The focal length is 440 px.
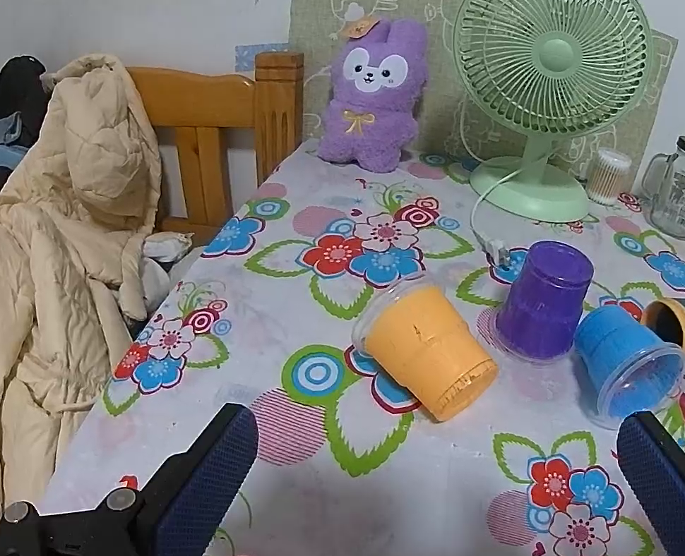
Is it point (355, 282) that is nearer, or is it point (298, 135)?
point (355, 282)

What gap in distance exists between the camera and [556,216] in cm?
49.8

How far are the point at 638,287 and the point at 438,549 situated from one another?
0.360 m

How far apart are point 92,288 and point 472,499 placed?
1.632 feet

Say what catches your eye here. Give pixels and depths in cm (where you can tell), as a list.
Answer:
- blue cup (632, 358): 22.9 cm
- purple plush toy (371, 97): 53.9 cm
- cream coat (54, 243)
- cotton-swab jar (610, 176): 52.8 cm
- orange cup (431, 351): 25.9 cm
- green desk fan (546, 79): 37.0 cm

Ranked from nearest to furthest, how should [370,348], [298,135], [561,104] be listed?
[370,348]
[561,104]
[298,135]

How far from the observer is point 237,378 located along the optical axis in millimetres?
305

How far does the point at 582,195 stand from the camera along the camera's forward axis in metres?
0.522

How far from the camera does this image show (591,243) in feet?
1.514

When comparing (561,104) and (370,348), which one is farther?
(561,104)

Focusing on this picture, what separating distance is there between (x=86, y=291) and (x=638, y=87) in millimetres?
665

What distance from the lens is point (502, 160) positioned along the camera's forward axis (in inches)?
23.17

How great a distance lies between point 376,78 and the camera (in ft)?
1.756

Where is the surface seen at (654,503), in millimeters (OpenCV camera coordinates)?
(68, 53, 70)

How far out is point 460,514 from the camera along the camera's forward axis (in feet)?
0.721

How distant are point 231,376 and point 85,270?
346 mm

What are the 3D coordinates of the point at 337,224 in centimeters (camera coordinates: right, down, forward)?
(-0.6, -5.9, 47.4)

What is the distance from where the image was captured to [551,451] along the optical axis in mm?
248
